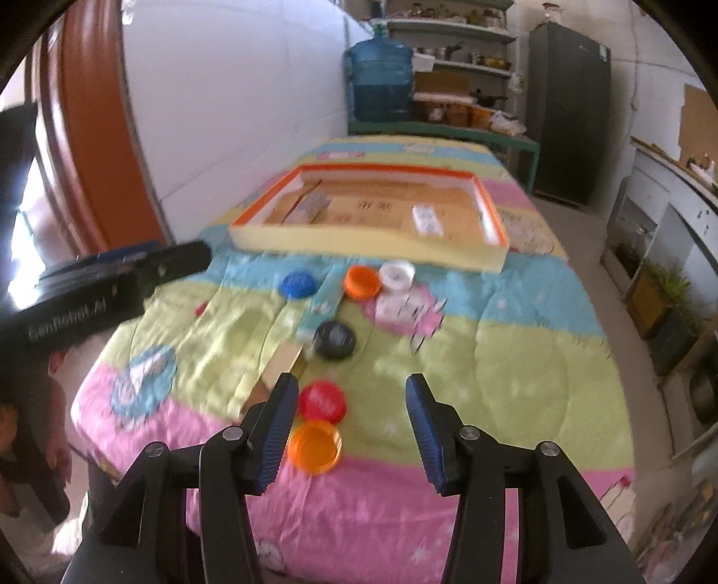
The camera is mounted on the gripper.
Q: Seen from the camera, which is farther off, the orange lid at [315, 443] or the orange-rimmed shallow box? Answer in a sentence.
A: In this photo, of the orange lid at [315, 443] and the orange-rimmed shallow box, the more distant one is the orange-rimmed shallow box.
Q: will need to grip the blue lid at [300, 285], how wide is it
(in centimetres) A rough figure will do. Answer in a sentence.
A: The blue lid at [300, 285] is approximately 3cm in width.
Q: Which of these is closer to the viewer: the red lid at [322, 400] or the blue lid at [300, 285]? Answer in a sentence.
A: Between the blue lid at [300, 285] and the red lid at [322, 400], the nearer to the camera turns out to be the red lid.
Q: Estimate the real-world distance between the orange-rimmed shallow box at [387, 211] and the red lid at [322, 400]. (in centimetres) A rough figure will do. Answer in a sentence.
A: The 3D distance between the orange-rimmed shallow box at [387, 211] and the red lid at [322, 400] comes to 26cm.
